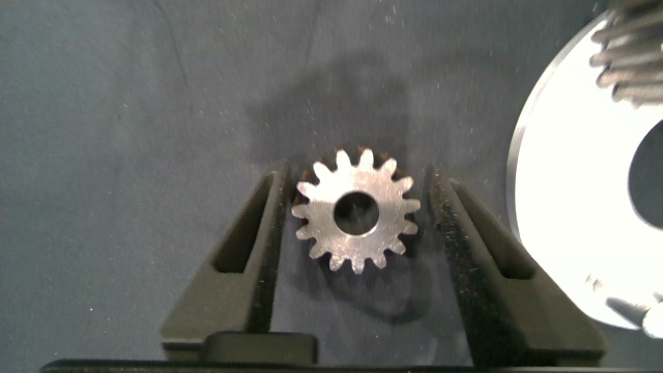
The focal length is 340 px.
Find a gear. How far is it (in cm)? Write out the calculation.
Pixel: (355, 210)
Opposite edges: (349, 259), (363, 150)
Span in the image = sqrt((363 - 349)^2 + (259 - 150)^2) = 110 px
Actual span: about 4.0 cm
Distance from the camera = focal length * actual span / span in the image = 340 * 4.0 / 110 = 12.4 cm
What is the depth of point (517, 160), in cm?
12.9
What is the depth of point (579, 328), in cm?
6.8
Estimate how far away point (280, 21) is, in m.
0.12
